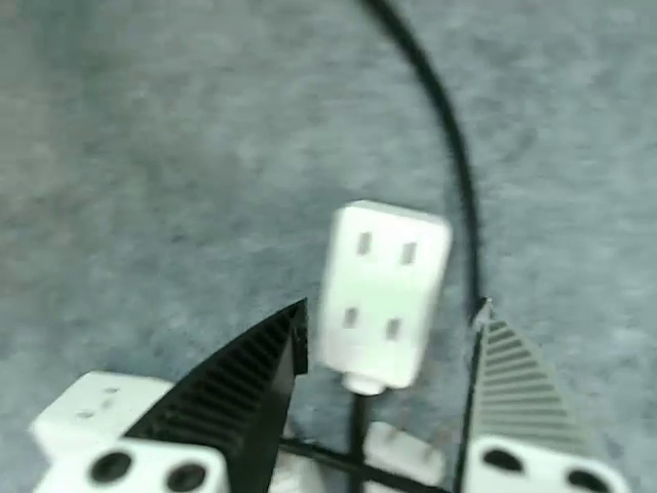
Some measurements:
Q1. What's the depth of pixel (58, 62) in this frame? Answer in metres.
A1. 0.150 m or so.

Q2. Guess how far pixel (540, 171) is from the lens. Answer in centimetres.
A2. I'd say 12.0 cm.

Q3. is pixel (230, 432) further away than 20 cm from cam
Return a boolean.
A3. false

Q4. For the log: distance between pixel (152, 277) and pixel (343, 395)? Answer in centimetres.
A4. About 7.6 cm, straight-line.

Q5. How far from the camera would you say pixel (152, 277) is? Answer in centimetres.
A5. 15.9 cm, roughly.

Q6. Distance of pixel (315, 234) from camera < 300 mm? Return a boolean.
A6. true

